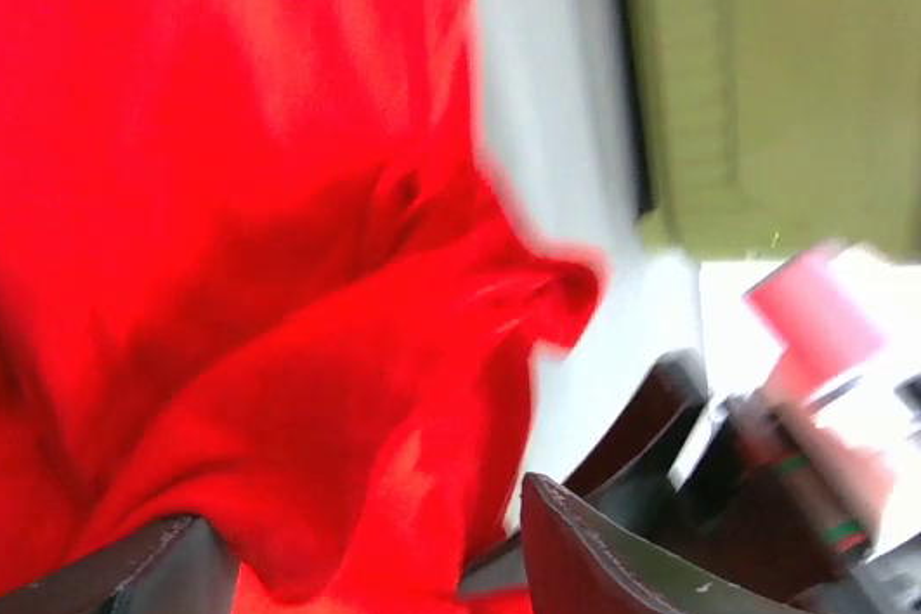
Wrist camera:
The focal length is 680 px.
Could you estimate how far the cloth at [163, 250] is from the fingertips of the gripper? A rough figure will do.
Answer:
7 cm
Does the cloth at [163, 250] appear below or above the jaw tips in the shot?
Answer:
above
